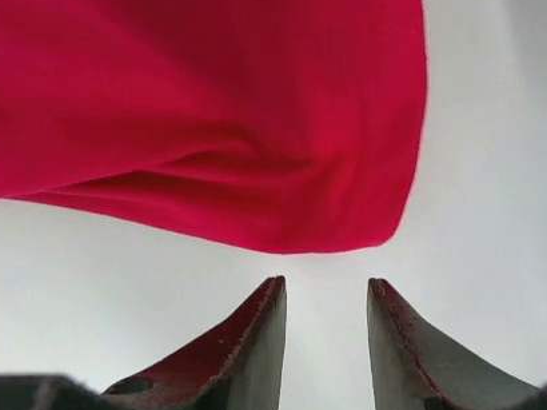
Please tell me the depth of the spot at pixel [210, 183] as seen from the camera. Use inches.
7.8 in
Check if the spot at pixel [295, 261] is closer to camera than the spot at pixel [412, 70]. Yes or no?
no
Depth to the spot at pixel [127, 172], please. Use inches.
7.8 in
